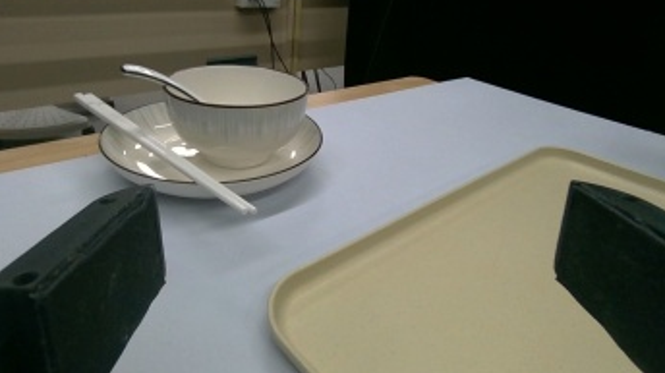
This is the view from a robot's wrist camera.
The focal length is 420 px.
Checking: how far is the bowl from my camera right now?
=> 29.6 centimetres.
How wide must the gripper open to fit around the bowl?
=> 10.0 centimetres.
Checking: how far is the white chopstick at 151,145 from the bowl at 238,124?
=> 6.8 centimetres.
What depth does the camera see the white chopstick at?
=> 30.6 centimetres.
